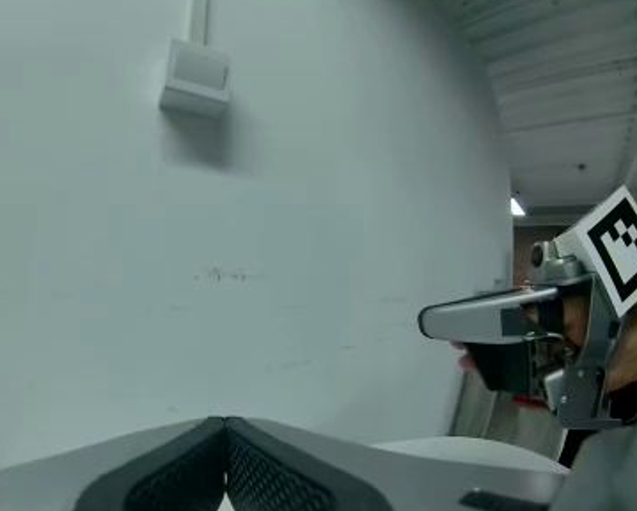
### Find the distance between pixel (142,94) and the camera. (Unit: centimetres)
27.8 centimetres

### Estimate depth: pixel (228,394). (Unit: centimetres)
35.2 centimetres

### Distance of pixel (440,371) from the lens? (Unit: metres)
0.918 metres

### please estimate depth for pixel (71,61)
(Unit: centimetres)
20.9 centimetres

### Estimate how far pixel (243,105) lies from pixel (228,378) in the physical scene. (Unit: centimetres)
42.3 centimetres

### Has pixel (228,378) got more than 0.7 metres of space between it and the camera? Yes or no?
no

